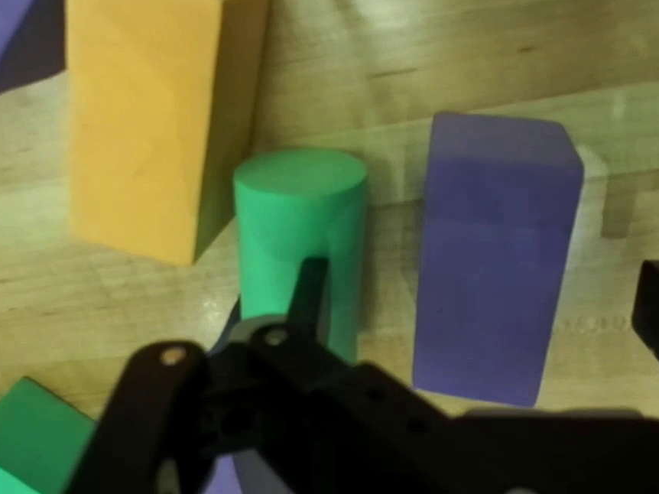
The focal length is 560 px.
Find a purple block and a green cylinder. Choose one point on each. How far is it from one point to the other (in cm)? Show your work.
Purple block: at (497, 255), depth ~ 13.7 cm
Green cylinder: at (301, 219), depth ~ 14.5 cm
Difference in the image plane ~ 5.0 cm
Depth difference = 14.5 - 13.7 = 0.8 cm
Distance = sqrt(difference in the image plane**2 + depth difference**2) = sqrt(5.0**2 + 0.8**2) = 5.1 cm
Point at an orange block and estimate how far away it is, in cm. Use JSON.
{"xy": [144, 103], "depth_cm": 13.8}
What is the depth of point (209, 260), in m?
0.201
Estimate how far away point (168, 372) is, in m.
0.099
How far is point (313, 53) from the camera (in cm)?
16.6
